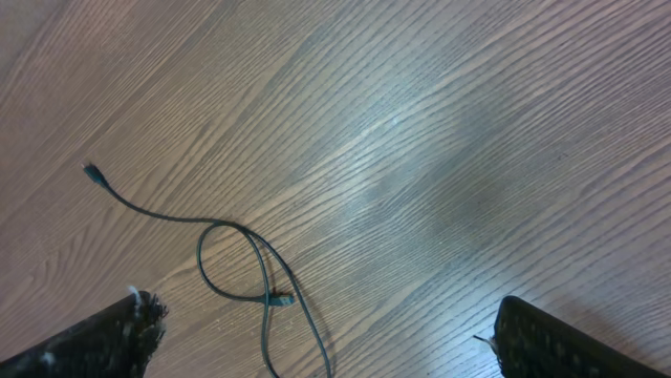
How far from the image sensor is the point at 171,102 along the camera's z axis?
41.7 cm

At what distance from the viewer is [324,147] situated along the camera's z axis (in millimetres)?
375

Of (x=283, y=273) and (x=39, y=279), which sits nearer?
(x=283, y=273)

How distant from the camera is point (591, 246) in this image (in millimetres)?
320

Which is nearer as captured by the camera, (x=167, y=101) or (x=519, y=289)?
(x=519, y=289)

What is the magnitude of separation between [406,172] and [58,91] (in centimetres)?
47.6

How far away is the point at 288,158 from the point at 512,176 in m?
0.233

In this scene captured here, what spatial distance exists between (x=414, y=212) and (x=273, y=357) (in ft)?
0.807

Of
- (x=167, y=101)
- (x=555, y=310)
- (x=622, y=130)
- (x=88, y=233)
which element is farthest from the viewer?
(x=88, y=233)

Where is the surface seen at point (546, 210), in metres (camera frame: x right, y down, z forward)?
(0.207, 0.022, 0.327)

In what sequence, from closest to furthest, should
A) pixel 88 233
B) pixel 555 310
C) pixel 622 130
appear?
1. pixel 622 130
2. pixel 555 310
3. pixel 88 233

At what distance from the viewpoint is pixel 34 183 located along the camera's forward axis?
1.583 feet

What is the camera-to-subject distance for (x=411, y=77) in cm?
34.7

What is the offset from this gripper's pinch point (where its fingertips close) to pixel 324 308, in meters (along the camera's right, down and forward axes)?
(-0.009, 0.104, 0.296)

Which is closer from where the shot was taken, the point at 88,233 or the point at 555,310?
the point at 555,310

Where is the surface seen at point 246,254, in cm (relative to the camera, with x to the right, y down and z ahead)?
(-10.3, 8.1, 40.9)

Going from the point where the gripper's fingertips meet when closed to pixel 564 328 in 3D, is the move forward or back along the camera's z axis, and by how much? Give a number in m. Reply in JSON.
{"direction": "back", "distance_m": 0.021}

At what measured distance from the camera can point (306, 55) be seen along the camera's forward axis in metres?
0.372

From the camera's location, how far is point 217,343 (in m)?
0.429

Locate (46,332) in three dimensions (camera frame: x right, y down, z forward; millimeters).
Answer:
(-423, 215, 499)

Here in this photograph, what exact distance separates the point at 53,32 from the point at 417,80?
0.483 m

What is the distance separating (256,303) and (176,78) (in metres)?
0.291

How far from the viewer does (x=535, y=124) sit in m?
0.324

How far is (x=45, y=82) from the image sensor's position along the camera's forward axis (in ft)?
1.520

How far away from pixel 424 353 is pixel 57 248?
0.515m

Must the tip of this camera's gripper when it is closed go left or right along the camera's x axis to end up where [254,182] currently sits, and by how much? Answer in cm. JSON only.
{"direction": "left", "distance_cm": 9.1}

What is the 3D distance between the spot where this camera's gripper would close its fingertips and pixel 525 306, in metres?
0.050
